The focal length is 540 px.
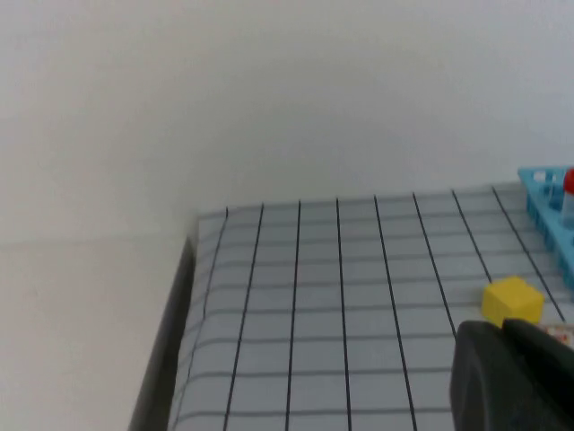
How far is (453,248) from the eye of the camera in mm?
629

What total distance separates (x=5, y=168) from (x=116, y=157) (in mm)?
157

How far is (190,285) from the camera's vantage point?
2.467ft

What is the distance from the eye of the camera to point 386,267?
2.010ft

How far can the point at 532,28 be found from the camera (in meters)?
0.619

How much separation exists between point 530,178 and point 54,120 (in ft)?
1.956

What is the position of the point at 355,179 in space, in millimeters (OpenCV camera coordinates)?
(91, -56, 739)

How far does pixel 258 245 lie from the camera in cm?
67.9

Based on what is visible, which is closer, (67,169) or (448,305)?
(448,305)

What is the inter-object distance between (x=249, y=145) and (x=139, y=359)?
301 mm

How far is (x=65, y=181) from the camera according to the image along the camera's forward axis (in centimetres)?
76.1

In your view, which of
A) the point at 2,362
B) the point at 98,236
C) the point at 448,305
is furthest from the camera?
the point at 98,236

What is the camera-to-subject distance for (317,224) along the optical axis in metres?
0.707

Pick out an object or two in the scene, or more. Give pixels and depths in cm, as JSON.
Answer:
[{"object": "yellow cube", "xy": [511, 301], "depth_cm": 48.6}, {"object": "rack", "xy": [552, 211], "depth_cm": 57.9}]

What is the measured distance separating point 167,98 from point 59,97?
136 mm

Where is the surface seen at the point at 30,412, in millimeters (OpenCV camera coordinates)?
(-253, 188, 537)

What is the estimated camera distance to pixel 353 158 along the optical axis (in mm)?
722

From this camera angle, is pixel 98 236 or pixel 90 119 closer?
pixel 90 119
